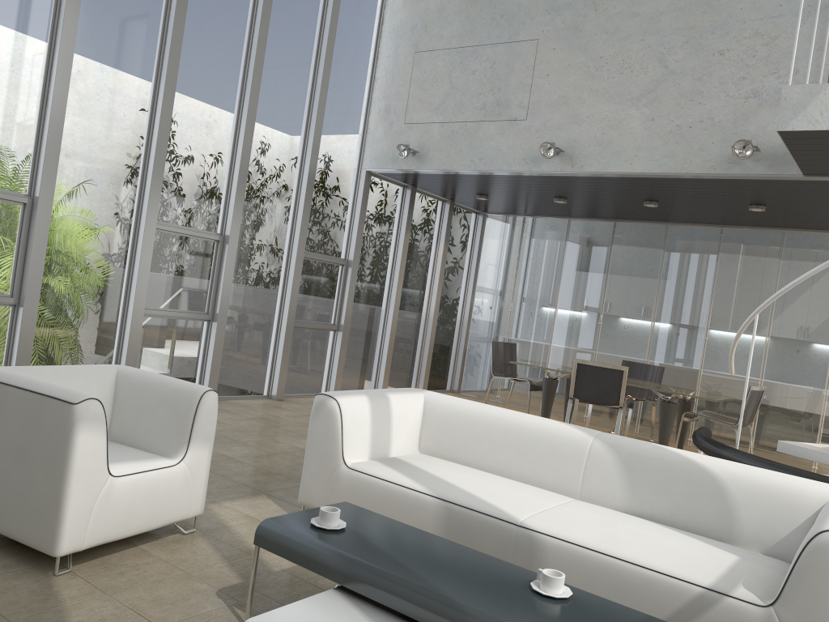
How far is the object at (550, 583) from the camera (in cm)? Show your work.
Endpoints: (536, 579), (565, 579)
True span ≈ 9.2 cm
Span in the image = 565 - 536 = 29 px
Focal length ≈ 720 px
Distance = focal length * true span / span in the image = 720 * 9.2 / 29 = 228.4 cm
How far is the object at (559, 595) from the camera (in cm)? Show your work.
Endpoints: (529, 585), (573, 593)
True span ≈ 14.2 cm
Span in the image = sqrt((573 - 529)^2 + (593 - 585)^2) = 45 px
Distance = focal length * true span / span in the image = 720 * 14.2 / 45 = 227.2 cm
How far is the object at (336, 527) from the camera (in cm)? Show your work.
Endpoints: (310, 522), (346, 525)
True span ≈ 13.4 cm
Span in the image = sqrt((346 - 310)^2 + (525 - 522)^2) = 36 px
Distance = focal length * true span / span in the image = 720 * 13.4 / 36 = 268.0 cm
